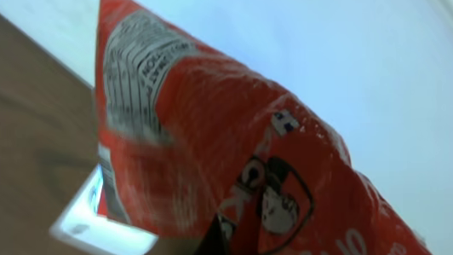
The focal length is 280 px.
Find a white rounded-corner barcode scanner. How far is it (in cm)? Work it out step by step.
Location: (117, 242)
Opposite edges: (73, 198), (145, 252)
Apparent size = sqrt((145 - 73)^2 + (252 - 198)^2) = 90 px
Real size ≈ 8.7 cm
Distance = focal length * real size / apparent size = 280 * 8.7 / 90 = 27.1 cm
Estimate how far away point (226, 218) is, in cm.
7.0
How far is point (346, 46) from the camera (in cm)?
22.8
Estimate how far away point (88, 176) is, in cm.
32.4
